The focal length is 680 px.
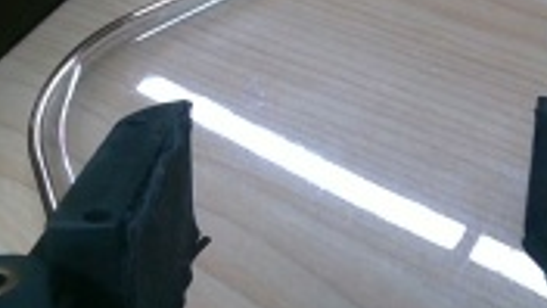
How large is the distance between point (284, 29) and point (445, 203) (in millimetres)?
79

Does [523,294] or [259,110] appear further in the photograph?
[259,110]

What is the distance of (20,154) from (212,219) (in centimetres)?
6.8

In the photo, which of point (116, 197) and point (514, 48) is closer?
point (116, 197)

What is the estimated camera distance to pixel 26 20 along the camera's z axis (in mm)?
231

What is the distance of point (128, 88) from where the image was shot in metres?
0.210

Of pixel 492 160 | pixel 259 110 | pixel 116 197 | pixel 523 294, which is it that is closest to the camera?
pixel 116 197

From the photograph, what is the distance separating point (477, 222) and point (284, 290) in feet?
0.159

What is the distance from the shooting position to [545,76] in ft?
0.588

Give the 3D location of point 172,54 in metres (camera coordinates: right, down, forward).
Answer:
(-0.032, -0.032, 0.214)

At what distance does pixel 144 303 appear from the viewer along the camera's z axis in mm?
73

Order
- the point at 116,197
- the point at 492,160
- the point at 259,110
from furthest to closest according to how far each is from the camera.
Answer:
the point at 259,110 → the point at 492,160 → the point at 116,197

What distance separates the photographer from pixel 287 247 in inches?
6.59

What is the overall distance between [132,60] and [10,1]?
0.154 feet

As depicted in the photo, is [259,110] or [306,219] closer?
[306,219]

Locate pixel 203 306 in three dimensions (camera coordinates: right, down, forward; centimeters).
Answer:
(-1.6, 3.6, 16.3)

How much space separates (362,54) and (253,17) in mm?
41

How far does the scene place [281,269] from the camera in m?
0.164

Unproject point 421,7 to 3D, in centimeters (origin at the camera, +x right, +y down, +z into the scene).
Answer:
(4.6, -4.5, 20.3)

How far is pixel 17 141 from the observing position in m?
0.208

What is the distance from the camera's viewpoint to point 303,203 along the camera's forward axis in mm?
174

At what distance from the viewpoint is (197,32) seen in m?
0.218

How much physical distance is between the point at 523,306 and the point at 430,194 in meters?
0.034
